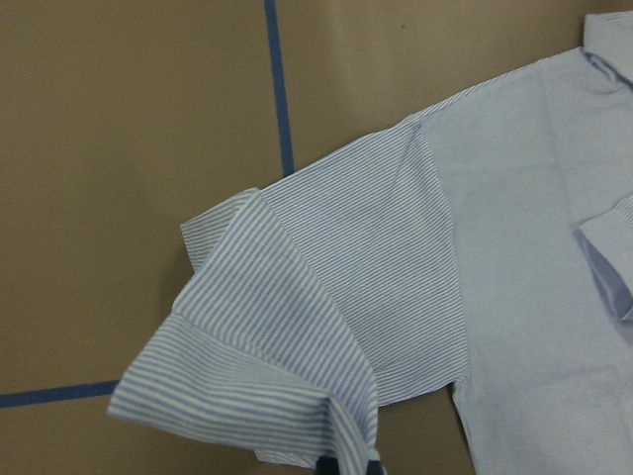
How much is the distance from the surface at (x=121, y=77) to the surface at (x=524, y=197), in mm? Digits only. 365
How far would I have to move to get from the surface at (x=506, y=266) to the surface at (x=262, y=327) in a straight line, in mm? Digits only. 261
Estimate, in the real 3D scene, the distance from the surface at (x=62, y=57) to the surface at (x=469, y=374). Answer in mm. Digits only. 434
